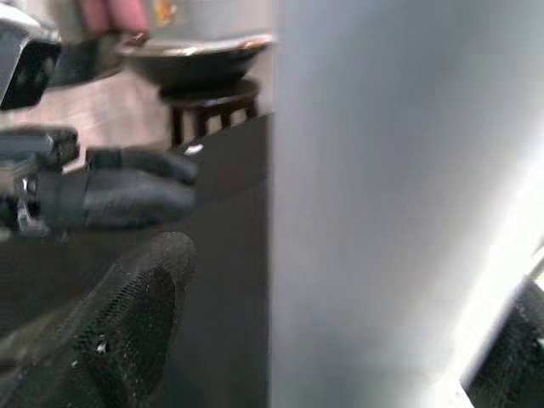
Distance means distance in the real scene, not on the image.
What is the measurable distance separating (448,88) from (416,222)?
1.8 centimetres

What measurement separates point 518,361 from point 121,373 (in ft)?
0.221

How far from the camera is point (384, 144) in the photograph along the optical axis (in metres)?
0.047

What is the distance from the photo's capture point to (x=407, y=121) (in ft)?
0.145

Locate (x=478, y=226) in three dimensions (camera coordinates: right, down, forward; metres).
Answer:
(0.027, 0.004, 0.046)

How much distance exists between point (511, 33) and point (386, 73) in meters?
0.014

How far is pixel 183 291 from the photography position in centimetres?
8.9

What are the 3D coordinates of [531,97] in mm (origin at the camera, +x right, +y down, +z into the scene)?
(30, -12, 40)

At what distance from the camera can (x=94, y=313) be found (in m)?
0.061

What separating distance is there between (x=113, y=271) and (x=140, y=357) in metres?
0.018

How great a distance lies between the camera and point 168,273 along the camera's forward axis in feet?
0.264

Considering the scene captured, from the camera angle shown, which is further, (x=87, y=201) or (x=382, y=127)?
(x=87, y=201)

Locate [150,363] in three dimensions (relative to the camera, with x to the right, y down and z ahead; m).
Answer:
(-0.025, 0.034, 0.071)

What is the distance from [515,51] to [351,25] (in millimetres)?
21

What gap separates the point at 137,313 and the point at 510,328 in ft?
0.215

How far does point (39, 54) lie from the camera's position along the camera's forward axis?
0.584ft

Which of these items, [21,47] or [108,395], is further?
[21,47]

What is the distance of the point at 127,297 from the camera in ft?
0.215

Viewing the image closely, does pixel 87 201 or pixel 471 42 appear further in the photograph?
pixel 87 201

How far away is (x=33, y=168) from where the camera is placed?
0.597ft

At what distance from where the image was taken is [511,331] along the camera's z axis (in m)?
0.055
